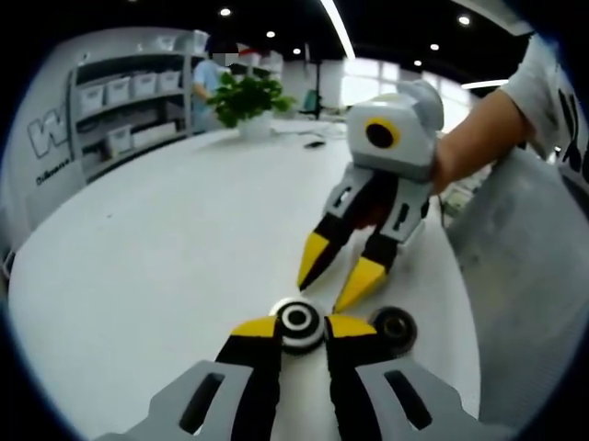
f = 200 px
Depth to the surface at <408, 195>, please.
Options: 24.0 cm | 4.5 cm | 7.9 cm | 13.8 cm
13.8 cm
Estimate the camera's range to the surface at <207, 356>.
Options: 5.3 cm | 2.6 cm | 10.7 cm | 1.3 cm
10.7 cm
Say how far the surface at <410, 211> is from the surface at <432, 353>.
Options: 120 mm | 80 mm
120 mm
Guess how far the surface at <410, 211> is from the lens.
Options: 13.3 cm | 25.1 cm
13.3 cm
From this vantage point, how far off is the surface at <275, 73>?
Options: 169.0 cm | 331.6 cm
331.6 cm
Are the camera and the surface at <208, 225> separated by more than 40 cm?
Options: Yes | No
No
